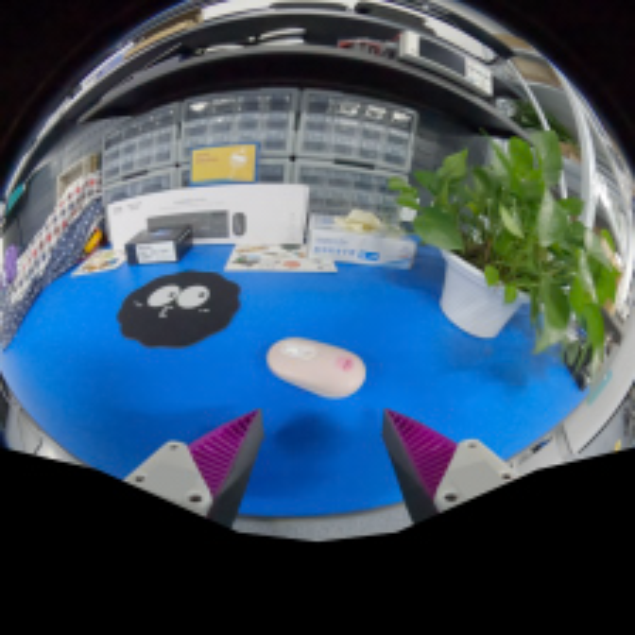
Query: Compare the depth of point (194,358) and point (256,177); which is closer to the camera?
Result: point (194,358)
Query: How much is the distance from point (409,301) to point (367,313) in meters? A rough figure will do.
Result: 0.10 m
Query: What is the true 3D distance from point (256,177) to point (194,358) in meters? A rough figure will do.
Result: 0.39 m
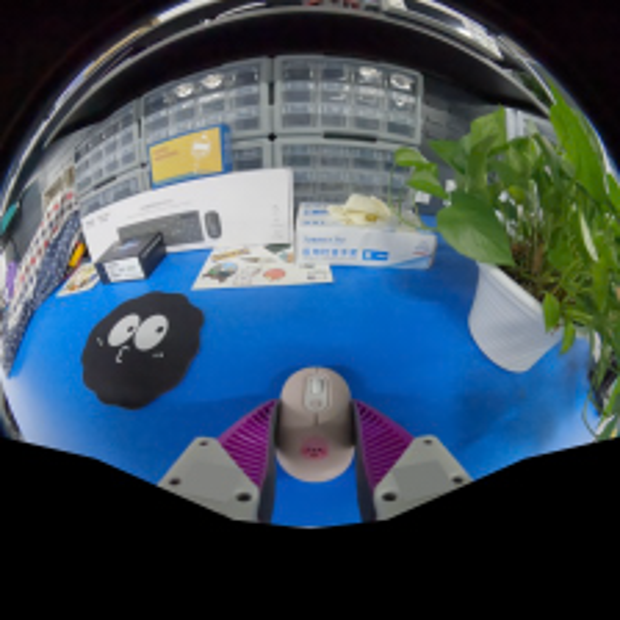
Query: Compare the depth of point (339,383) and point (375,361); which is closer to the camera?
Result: point (339,383)
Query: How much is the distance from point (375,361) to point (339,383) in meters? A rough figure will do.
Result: 0.10 m
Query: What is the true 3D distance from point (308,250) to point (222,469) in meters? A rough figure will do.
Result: 0.32 m
